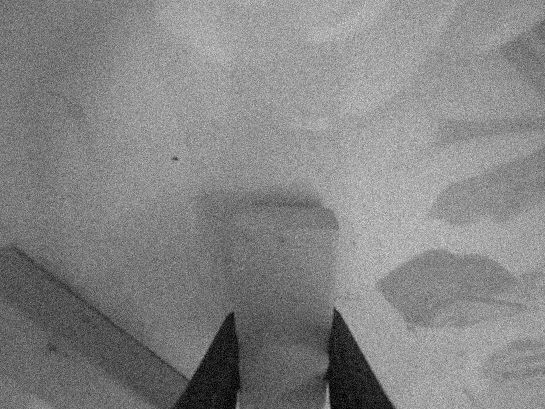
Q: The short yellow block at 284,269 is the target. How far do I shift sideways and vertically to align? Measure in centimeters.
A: 0.0 cm to the left and 3.2 cm up.
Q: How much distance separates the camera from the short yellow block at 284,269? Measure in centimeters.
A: Roughly 7.5 cm.
